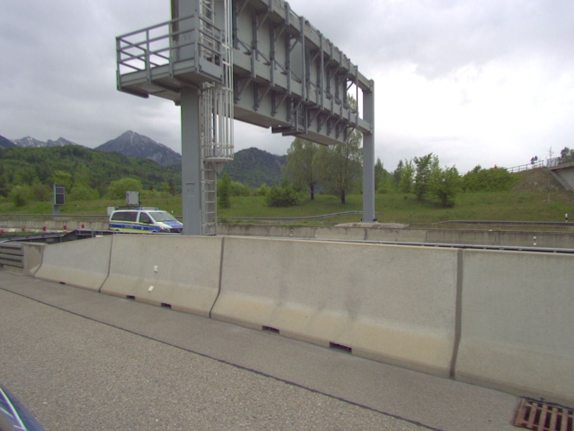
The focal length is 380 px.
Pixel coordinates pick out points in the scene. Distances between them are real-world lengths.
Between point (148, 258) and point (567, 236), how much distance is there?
19107mm

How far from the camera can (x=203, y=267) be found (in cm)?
603

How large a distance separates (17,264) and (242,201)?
177ft

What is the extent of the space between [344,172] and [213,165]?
40.3 meters

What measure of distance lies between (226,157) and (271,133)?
6622 millimetres

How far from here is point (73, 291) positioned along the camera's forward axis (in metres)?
8.20

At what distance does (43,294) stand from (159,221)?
14.3 meters

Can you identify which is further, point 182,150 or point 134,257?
point 182,150

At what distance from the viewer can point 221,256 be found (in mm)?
5813

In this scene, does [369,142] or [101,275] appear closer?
[101,275]

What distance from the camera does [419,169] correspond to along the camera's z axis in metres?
51.8

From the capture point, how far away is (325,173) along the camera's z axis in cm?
5084

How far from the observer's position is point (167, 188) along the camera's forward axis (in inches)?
2669

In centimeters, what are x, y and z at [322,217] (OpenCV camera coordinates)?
(391, 22, 4192)

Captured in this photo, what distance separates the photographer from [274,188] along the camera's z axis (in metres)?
56.5

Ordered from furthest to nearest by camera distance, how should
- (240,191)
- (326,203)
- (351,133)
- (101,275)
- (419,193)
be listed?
1. (240,191)
2. (326,203)
3. (419,193)
4. (351,133)
5. (101,275)

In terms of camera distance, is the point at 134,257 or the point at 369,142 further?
the point at 369,142

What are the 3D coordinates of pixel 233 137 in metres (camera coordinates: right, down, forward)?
(-1.39, -1.97, 10.10)

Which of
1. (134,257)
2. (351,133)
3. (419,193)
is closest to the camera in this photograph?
(134,257)

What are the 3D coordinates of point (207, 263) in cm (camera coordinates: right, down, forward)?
(-122, 72, 601)

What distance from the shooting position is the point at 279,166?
196 feet

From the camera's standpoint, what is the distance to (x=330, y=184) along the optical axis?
178 feet

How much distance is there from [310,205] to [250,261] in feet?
167
